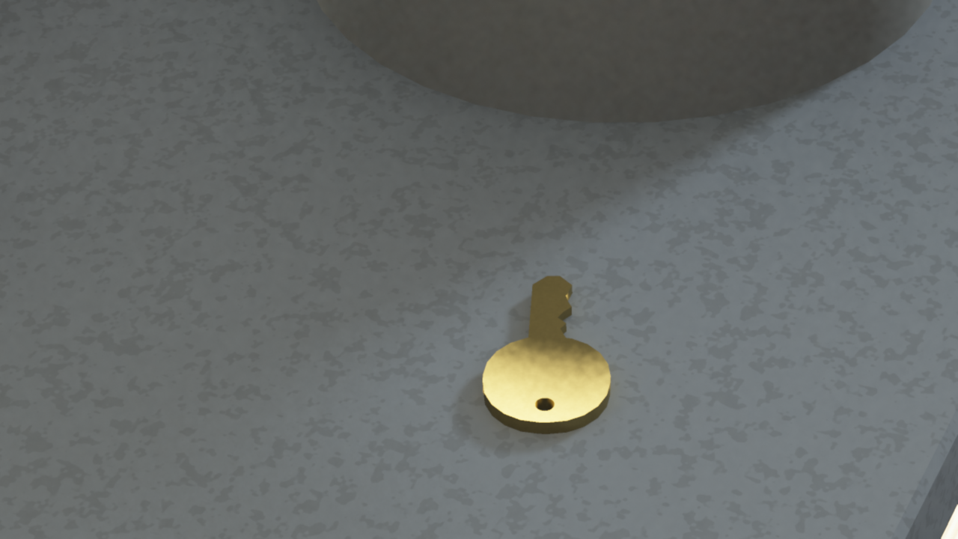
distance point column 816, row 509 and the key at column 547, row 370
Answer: About 6.4 centimeters apart.
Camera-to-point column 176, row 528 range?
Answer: It's 50.2 centimeters away.
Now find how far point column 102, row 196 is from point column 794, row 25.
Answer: Approximately 16.2 centimeters.
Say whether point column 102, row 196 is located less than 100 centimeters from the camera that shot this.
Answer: yep
